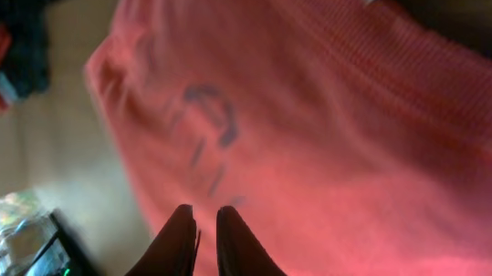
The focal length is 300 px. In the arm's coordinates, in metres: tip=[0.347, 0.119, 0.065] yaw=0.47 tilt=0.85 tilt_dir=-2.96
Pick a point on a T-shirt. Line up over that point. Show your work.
T-shirt: at (297, 110)
Spot straight below the gripper: (314, 162)
Error right in the image ≈ -0.011 m
Error up in the image ≈ 0.024 m
Image right, in the arm's axes = (cos(yaw), sin(yaw)) = (cos(0.47), sin(0.47)) = (0.892, 0.453)
Image up, in the arm's axes = (-sin(yaw), cos(yaw)) = (-0.453, 0.892)
Move = error right * image right + error up * image up = -0.011 * (0.892, 0.453) + 0.024 * (-0.453, 0.892) = (-0.021, 0.016) m
Target = tip + move = (0.347, 0.119) + (-0.021, 0.016) = (0.326, 0.135) m
Length of the move = sqrt((-0.021)^2 + 0.016^2) = 0.026 m
Lined up already (within 0.02 m)? 0.026 >= 0.02, so no
